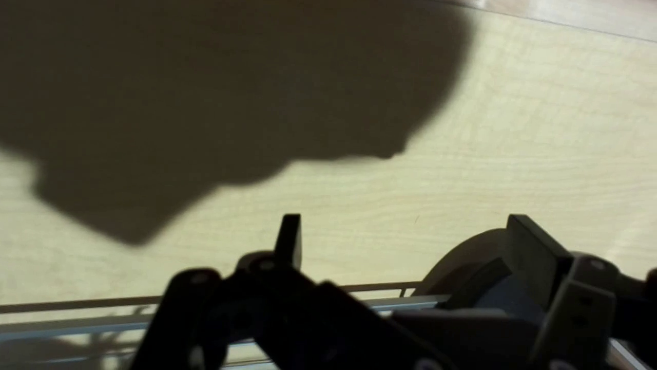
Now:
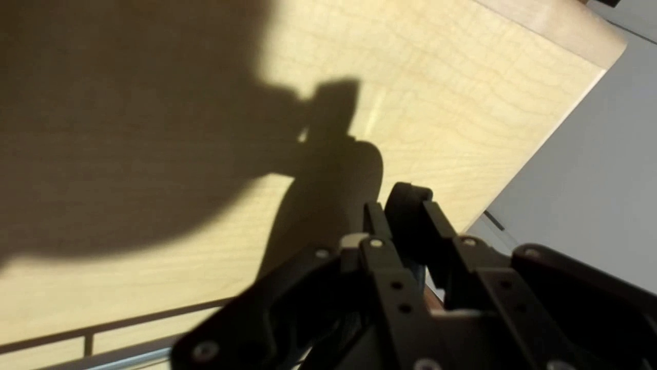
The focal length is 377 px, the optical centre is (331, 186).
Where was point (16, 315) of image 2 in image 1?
[380, 265]
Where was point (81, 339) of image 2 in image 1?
[399, 291]
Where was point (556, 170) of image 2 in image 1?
out of view
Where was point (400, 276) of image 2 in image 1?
on the gripper
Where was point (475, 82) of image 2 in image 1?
out of view
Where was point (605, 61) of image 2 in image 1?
out of view
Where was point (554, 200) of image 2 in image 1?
out of view
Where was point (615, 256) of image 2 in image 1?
out of view
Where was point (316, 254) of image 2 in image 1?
on the gripper
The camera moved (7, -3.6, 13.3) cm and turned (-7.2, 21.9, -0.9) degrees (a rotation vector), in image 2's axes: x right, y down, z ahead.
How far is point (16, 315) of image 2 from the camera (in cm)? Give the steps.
Same point in image 1: (380, 265)
Lens distortion: small
Corrected for the turn = (380, 265) rotated by (7.2, -21.9, 0.9) degrees = (233, 217)
Parallax in x = 233 − 16 = 217 px
Pixels from centre = 233 − 331 = -98 px
Depth = (focal length × move right − pixels from centre × move ahead) / parallax = (377 × 7 − (-98) × 13.3) / 217 = (2639 − (-1303.4)) / 217 = 3942.4 / 217 = 18.2 cm
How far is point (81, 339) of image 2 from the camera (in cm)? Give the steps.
Same point in image 1: (399, 291)
Lens distortion: small
Corrected for the turn = (399, 291) rotated by (7.2, -21.9, 0.9) degrees = (252, 241)
Parallax in x = 252 − 81 = 171 px
Pixels from centre = 252 − 331 = -79 px
Depth = (focal length × move right − pixels from centre × move ahead) / parallax = (377 × 7 − (-79) × 13.3) / 171 = (2639 − (-1050.7)) / 171 = 3689.7 / 171 = 21.6 cm
